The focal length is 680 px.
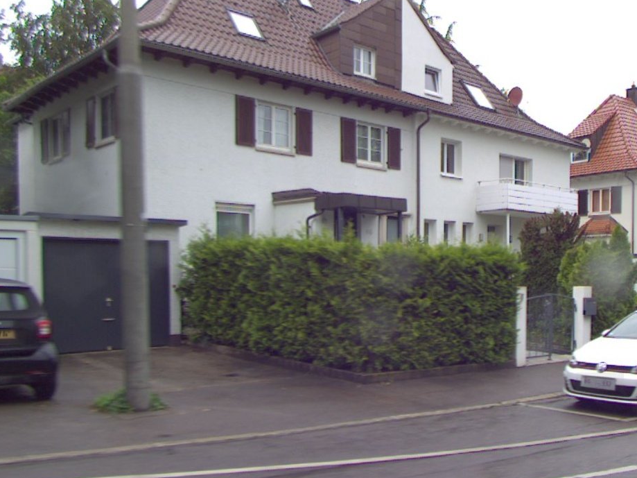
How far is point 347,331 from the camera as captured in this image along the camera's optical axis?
11.4m

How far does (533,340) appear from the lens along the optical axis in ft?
50.6

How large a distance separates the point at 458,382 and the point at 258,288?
446cm

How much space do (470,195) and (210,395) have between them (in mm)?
17484

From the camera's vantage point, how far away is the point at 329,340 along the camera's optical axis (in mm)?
11450

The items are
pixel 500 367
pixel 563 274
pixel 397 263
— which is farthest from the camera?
pixel 563 274

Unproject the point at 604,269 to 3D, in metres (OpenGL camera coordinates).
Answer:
(6.35, -0.63, -14.55)

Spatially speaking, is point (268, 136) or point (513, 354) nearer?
point (513, 354)

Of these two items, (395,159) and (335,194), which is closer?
(335,194)

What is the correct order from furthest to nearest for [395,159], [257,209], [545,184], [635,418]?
[545,184] > [395,159] > [257,209] > [635,418]

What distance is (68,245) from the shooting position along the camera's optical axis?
14.3 meters

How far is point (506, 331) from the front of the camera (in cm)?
1284

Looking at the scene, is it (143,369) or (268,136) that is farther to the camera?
(268,136)

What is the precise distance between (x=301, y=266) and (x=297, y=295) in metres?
0.51

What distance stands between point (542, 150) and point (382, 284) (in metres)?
18.7

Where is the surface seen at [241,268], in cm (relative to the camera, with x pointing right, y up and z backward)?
(-148, -55, -1368)

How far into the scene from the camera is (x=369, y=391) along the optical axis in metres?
10.1

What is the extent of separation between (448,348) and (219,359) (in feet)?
14.0

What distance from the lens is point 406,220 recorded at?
22.9 meters

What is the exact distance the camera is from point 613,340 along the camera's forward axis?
30.1ft

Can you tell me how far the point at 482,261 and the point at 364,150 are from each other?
1020 centimetres

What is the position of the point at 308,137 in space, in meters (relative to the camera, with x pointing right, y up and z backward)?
(-0.25, 2.85, -20.57)

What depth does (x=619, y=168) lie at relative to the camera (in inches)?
1287
